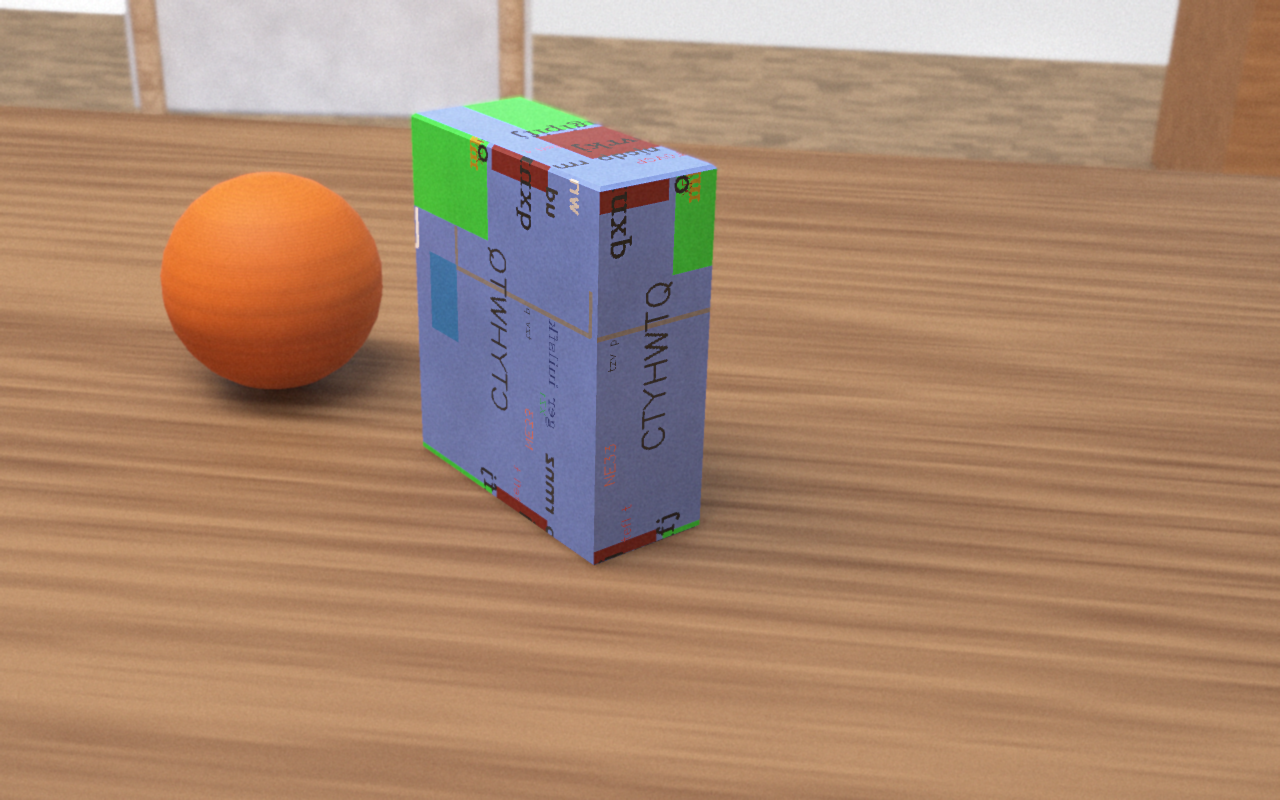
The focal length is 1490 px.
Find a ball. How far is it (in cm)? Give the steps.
Position in the image: (271, 280)
Opposite edges: (193, 202), (349, 358)
Span in the image = sqrt((349 - 193)^2 + (358 - 202)^2) = 221 px
Physical span: about 5.5 cm
Depth = focal length * physical span / span in the image = 1490 * 5.5 / 221 = 37.1 cm
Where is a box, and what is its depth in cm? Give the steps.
Position in the image: (564, 318)
Opposite edges: (564, 112), (564, 544)
Span in the image = 544 - 112 = 432 px
Physical span: about 9.6 cm
Depth = focal length * physical span / span in the image = 1490 * 9.6 / 432 = 33.1 cm
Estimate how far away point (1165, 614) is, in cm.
30.9
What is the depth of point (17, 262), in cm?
48.2
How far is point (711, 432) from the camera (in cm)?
38.2
